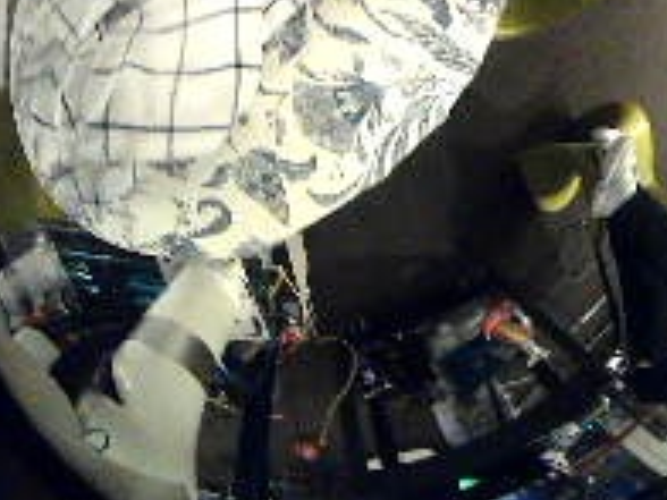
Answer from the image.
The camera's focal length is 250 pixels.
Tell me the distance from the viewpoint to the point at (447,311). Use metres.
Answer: 1.255 metres
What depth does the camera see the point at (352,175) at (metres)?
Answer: 0.256 metres
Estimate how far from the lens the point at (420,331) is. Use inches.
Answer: 49.2 inches
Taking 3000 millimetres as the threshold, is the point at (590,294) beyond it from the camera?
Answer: Nope
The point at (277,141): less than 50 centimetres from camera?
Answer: Yep
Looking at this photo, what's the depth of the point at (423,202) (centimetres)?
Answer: 114.2 centimetres
